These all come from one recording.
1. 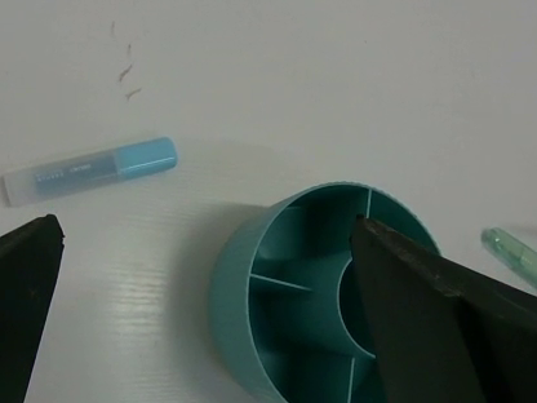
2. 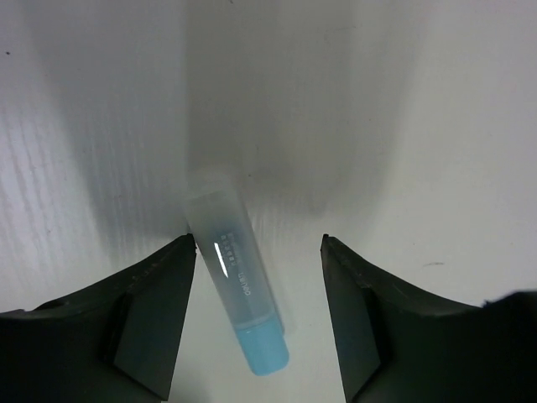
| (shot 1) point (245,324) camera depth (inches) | 11.2 |
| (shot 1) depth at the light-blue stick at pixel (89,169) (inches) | 13.3 |
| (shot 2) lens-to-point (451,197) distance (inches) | 6.9 |
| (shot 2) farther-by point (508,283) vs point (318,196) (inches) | 2.6 |
